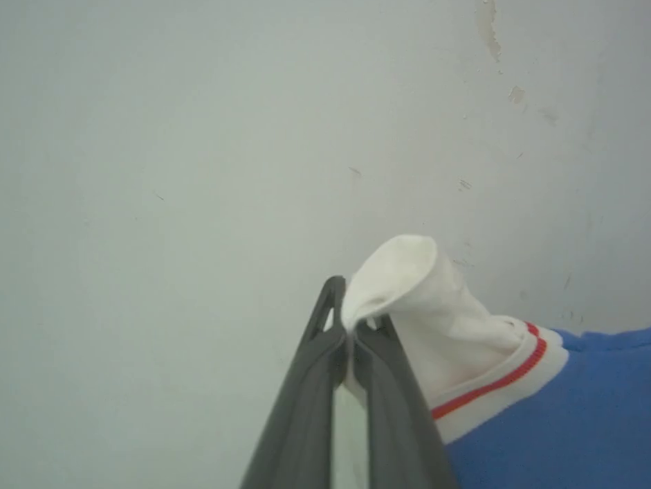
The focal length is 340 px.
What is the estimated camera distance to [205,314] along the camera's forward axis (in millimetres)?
409

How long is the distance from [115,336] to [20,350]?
10.4cm

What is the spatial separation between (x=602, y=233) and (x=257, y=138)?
0.40 m

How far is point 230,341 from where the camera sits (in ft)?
1.38

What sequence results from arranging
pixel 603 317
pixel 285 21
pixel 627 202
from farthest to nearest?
1. pixel 603 317
2. pixel 627 202
3. pixel 285 21

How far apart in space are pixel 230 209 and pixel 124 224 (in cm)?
10.2

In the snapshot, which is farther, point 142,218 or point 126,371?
point 126,371

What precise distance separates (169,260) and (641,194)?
535mm

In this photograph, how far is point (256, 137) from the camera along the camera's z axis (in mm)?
336

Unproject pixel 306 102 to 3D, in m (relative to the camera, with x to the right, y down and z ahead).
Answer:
(-0.018, -0.133, 0.319)

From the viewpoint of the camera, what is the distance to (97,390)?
40.6cm

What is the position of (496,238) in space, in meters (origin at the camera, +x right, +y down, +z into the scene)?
(0.192, -0.006, 0.366)

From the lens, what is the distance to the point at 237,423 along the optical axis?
17.94 inches

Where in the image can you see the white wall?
[129,134]

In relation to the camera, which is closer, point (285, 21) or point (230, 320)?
point (285, 21)

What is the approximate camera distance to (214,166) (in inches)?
13.70

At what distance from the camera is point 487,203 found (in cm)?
35.5

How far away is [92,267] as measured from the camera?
37.7cm
